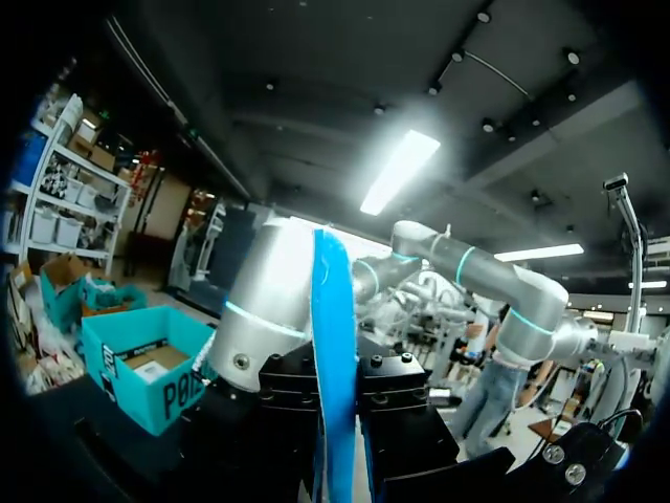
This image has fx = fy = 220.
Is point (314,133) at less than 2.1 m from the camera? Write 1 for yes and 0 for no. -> 0
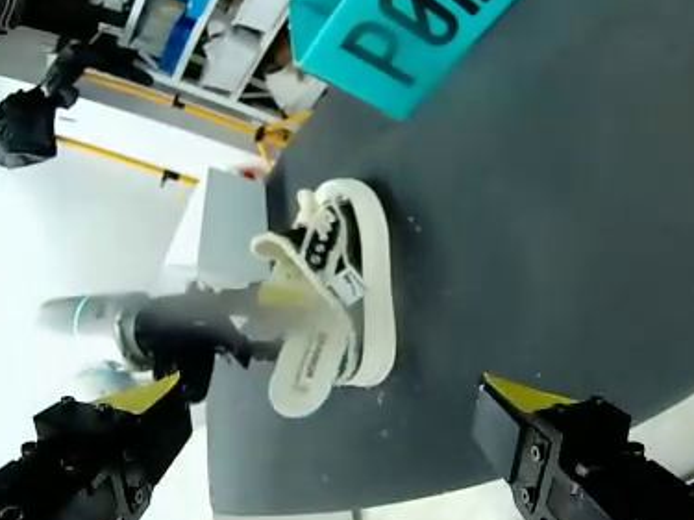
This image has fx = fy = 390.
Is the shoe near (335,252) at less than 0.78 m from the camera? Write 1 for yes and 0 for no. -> 1
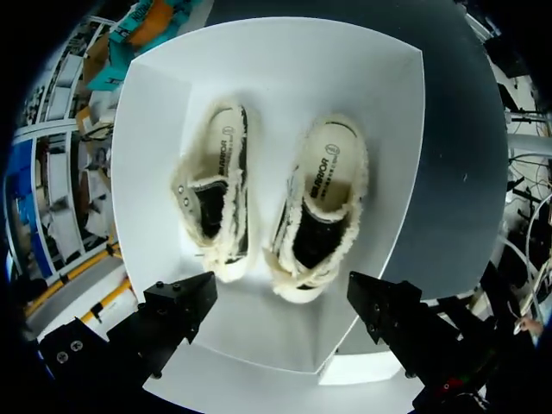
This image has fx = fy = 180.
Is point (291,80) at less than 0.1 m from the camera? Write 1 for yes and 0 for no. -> 0
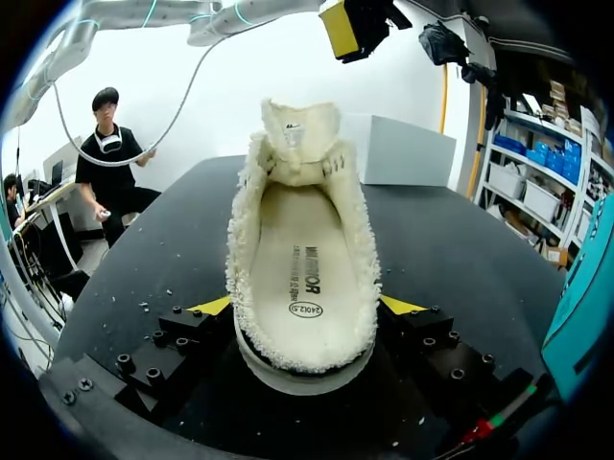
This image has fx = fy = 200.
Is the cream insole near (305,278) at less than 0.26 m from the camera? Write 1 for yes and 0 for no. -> 1
